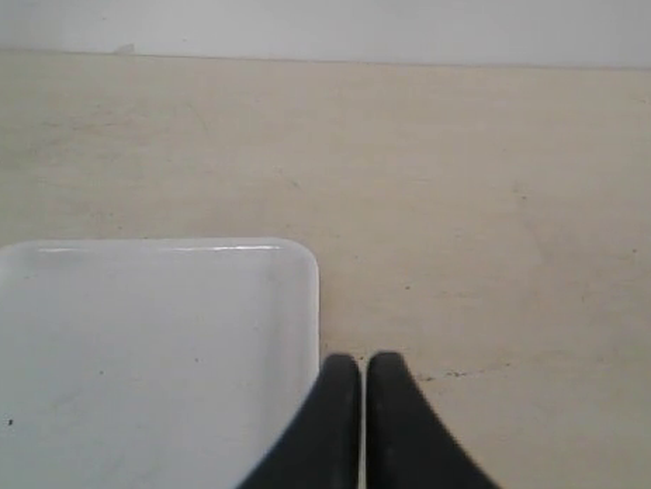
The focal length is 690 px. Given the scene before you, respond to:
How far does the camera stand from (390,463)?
83 millimetres

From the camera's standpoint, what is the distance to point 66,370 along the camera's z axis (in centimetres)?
36.1

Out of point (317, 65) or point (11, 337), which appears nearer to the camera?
point (11, 337)

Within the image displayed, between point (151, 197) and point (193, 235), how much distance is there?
0.177ft

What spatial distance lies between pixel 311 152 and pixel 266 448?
0.262 m

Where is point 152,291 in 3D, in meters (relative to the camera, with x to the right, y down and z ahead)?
(-0.098, 0.026, 0.404)

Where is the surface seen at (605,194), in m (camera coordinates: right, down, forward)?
(0.196, -0.035, 0.475)

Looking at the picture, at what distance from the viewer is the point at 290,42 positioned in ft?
2.111

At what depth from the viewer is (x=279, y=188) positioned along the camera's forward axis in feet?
1.596

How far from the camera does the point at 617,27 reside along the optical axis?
1.984 feet

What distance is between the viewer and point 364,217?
1.503ft

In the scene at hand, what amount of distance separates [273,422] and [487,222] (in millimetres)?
202

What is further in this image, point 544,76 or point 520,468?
point 544,76

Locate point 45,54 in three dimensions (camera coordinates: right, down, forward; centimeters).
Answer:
(-26.2, -18.0, 66.9)

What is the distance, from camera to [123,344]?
373mm

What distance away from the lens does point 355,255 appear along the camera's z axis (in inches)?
16.82

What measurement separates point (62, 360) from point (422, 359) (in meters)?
0.183

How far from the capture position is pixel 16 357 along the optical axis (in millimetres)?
369

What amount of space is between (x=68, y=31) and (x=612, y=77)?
19.98 inches

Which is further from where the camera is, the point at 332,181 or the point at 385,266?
the point at 332,181

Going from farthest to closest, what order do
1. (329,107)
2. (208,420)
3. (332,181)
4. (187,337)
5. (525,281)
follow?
(329,107)
(332,181)
(525,281)
(187,337)
(208,420)

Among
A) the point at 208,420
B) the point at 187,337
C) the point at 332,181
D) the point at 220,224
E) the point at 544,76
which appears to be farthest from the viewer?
the point at 544,76

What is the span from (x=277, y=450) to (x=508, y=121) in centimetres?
51.5
